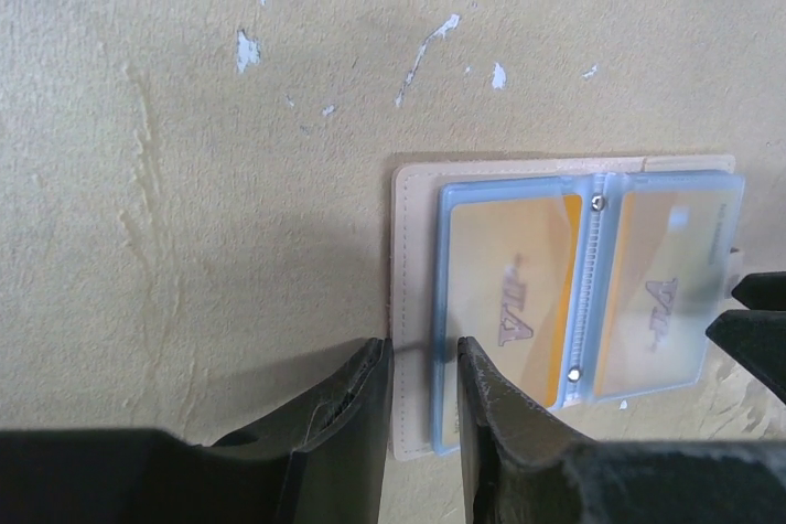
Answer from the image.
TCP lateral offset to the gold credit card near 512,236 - 1.1 inches right
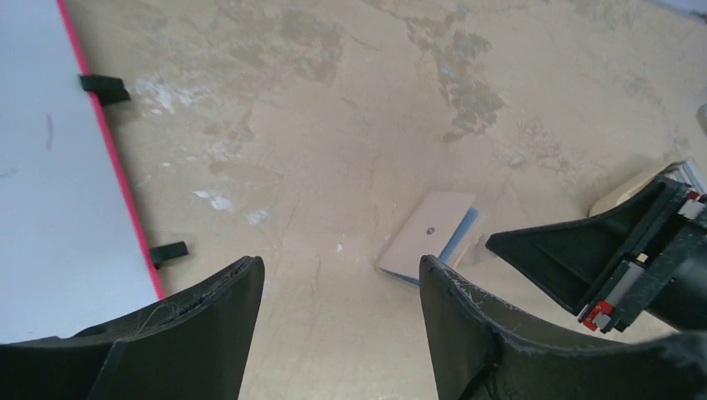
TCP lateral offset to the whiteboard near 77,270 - 7.5 inches left
